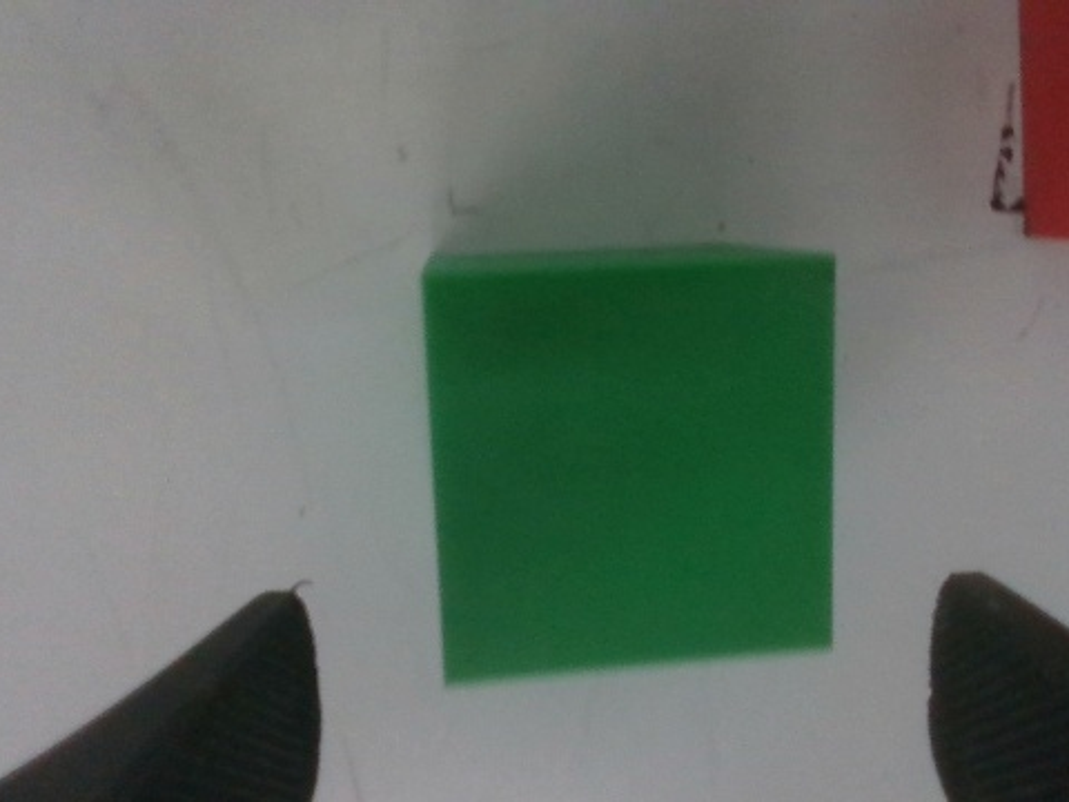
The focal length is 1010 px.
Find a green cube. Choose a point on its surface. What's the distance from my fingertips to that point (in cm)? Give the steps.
Where the fingertips would meet: at (620, 664), depth ≈ 11.9 cm
Green cube: at (633, 457), depth ≈ 13.2 cm
Ahead = object depth - fingertip depth = 13.2 - 11.9 = 1.3 cm
Right of the fingertips ≈ 0.2 cm
Down from the fingertips ≈ -2.4 cm
Straight-line distance = sqrt(ahead^2 + right^2 + down^2) = sqrt(1.3^2 + 0.2^2 + (-2.4)^2) = 2.7 cm
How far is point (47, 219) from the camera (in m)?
0.155
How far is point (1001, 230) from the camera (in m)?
0.181
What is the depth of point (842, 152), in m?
0.174
